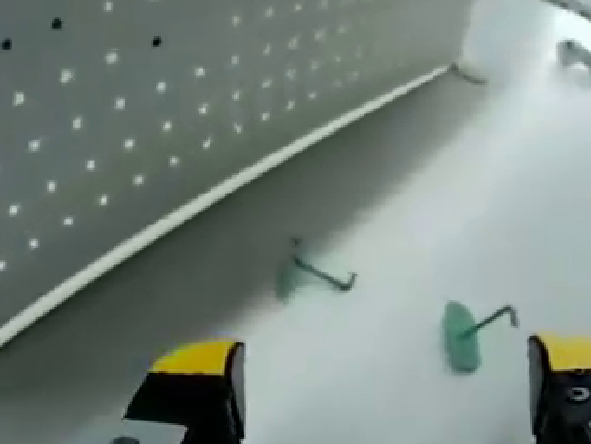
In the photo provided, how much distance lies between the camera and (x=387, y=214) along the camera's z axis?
0.266 m

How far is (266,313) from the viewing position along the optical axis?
0.212m

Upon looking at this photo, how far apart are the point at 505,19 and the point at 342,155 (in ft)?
2.717

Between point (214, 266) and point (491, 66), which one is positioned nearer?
point (214, 266)

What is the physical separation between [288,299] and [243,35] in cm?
15.9

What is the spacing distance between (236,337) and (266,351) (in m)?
0.018

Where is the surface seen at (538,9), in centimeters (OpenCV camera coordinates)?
(91.0, -81.8, 102.1)

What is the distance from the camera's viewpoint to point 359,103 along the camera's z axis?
0.343 metres

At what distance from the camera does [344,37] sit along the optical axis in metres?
0.266

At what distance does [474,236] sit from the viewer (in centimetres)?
25.1

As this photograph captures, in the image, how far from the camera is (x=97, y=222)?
0.661 feet

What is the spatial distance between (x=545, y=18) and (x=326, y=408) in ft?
4.447

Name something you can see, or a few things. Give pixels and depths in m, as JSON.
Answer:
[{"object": "green hook", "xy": [463, 335], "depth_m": 0.189}]

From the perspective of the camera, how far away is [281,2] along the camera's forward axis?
20.4cm

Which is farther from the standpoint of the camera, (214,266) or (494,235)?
(494,235)

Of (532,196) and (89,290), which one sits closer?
(89,290)

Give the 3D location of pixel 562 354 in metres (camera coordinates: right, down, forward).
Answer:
(0.073, 0.042, 0.081)

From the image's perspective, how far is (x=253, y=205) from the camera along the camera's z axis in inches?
10.57
